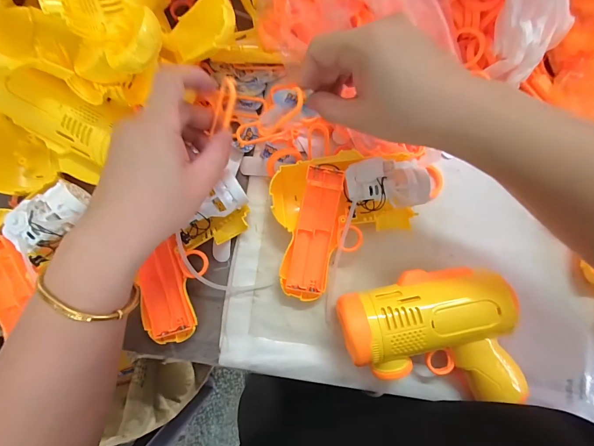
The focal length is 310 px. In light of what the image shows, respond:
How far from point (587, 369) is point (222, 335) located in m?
0.338

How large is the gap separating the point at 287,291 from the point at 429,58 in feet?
0.656

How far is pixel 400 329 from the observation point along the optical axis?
229 millimetres

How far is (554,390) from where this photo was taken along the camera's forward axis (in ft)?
0.905

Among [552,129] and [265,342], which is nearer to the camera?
[552,129]

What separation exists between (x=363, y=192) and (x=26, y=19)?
337mm

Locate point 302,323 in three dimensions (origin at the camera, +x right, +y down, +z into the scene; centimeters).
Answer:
(0.5, 9.2, 28.2)

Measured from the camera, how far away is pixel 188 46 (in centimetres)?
27.2

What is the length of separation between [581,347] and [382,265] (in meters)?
0.196

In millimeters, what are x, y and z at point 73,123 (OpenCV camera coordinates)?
(-195, -87, 271)

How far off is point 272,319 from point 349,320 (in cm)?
8.1

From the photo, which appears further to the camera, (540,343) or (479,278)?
(540,343)

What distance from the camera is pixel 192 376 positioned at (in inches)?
19.29

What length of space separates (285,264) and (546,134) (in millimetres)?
197

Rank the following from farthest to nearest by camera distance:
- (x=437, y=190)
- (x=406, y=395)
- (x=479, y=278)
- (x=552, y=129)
(x=437, y=190), (x=406, y=395), (x=479, y=278), (x=552, y=129)

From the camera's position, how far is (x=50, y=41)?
10.79 inches

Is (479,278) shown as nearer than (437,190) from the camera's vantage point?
Yes

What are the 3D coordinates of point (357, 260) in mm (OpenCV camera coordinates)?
(56, 35, 287)

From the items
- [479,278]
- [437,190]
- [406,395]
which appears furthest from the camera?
[437,190]

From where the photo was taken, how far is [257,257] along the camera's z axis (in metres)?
0.290

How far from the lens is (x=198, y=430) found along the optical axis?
92.9cm

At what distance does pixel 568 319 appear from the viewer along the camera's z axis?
28.6 cm

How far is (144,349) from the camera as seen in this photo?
0.287 m
